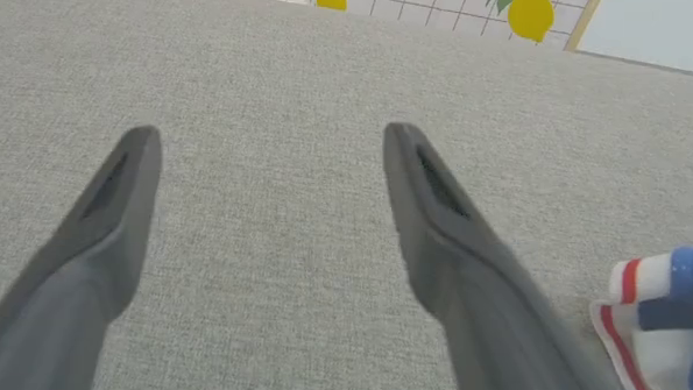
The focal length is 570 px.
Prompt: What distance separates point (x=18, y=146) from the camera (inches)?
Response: Depth: 9.7 in.

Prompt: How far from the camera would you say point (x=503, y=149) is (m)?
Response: It's 0.328 m away.

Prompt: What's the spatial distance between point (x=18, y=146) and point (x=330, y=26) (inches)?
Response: Looks like 9.7 in.

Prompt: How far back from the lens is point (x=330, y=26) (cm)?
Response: Close to 41.7 cm.

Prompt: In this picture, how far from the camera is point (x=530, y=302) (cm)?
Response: Approximately 7.5 cm.

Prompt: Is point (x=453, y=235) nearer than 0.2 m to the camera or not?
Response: yes

